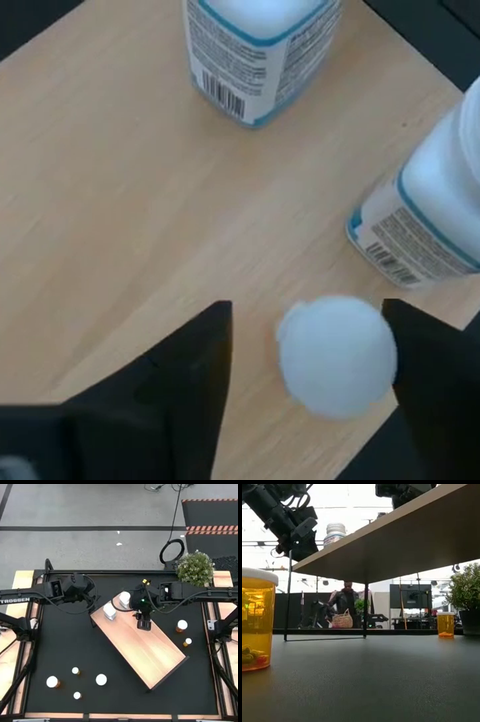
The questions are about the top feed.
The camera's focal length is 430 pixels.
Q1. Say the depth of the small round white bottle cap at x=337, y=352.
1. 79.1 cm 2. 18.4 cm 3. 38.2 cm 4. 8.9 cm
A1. 4.

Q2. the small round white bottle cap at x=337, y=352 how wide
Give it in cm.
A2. 2.5 cm

